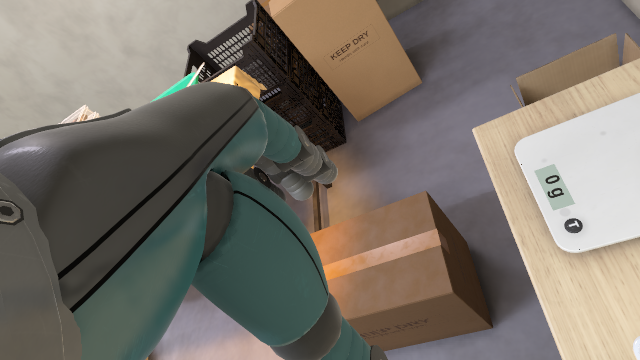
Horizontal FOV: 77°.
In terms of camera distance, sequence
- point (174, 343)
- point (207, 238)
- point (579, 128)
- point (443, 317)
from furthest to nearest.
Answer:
point (174, 343)
point (443, 317)
point (579, 128)
point (207, 238)

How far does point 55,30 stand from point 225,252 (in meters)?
2.702

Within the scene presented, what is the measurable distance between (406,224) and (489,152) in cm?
56.5

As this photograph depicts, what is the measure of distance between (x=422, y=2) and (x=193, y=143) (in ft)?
7.848

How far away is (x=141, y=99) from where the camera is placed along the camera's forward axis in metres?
2.639

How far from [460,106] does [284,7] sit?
834 mm

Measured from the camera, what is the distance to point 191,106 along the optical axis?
3.99 inches

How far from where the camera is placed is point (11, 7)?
2.095 meters

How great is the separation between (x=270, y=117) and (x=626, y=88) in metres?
0.558

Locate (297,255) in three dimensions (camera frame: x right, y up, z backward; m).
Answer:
(-0.005, -0.018, -0.097)

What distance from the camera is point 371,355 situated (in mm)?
127

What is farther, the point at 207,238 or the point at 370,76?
the point at 370,76

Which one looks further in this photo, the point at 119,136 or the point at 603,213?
the point at 603,213

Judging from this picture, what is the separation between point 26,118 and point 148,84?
932mm

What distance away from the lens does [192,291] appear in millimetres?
2093

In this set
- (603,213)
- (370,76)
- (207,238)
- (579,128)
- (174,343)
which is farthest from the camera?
(174,343)

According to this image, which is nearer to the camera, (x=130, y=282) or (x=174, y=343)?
(x=130, y=282)

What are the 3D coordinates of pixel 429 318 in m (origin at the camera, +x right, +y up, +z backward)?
(0.305, -0.385, -1.114)

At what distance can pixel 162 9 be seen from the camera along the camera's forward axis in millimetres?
2153

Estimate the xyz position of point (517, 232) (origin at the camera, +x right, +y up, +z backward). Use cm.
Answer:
(24.8, -6.6, -50.3)

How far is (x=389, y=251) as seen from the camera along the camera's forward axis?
1.107 meters

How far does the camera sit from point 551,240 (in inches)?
18.79

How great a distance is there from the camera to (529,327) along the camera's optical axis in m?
1.185
